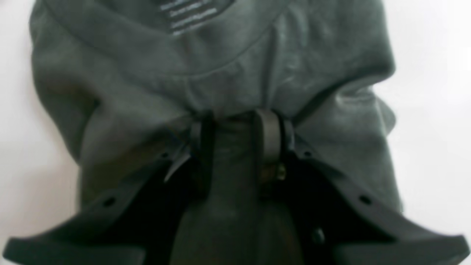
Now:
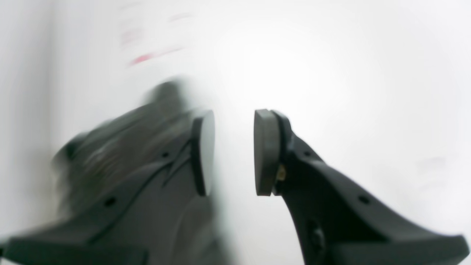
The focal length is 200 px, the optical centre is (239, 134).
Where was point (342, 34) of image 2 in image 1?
out of view
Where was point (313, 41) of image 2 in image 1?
out of view
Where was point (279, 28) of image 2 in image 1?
out of view
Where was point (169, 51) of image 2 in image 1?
out of view
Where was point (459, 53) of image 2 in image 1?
out of view
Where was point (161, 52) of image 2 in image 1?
out of view
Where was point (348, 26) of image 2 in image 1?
out of view
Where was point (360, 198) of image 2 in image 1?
on the gripper
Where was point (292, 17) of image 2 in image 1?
out of view
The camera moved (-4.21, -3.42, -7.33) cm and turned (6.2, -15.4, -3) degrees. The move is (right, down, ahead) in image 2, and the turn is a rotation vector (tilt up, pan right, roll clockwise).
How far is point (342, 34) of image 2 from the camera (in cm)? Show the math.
Same point in image 1: out of view, so can't triangulate
Estimated depth ≈ 19.2 cm
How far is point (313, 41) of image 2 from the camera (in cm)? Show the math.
Same point in image 1: out of view, so can't triangulate
Estimated depth ≈ 20.2 cm
